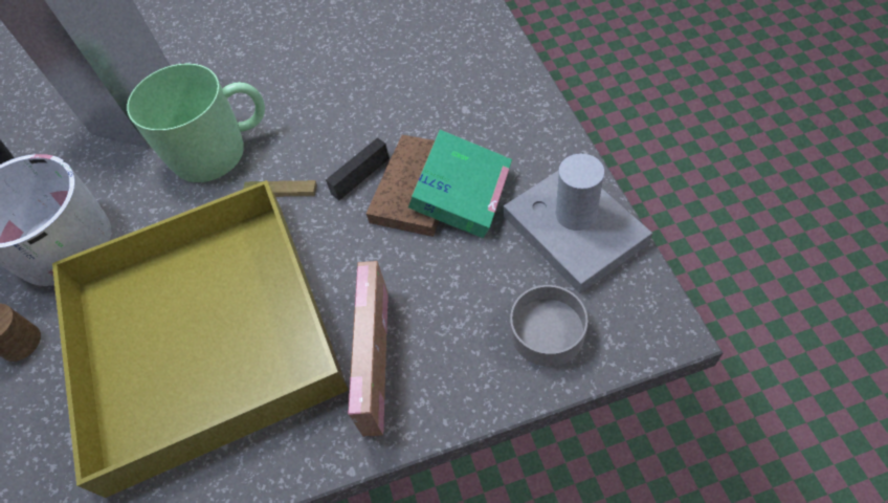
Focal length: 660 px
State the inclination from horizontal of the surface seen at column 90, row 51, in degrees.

90°

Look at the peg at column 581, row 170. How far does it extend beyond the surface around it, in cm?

6 cm

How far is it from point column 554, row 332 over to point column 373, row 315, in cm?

15 cm

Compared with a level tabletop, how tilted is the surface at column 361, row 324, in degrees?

0°

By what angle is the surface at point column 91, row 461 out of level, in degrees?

90°

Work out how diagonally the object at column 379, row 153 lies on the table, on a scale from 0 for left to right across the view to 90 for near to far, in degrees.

46°

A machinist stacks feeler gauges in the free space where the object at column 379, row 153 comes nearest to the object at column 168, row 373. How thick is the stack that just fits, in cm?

5 cm

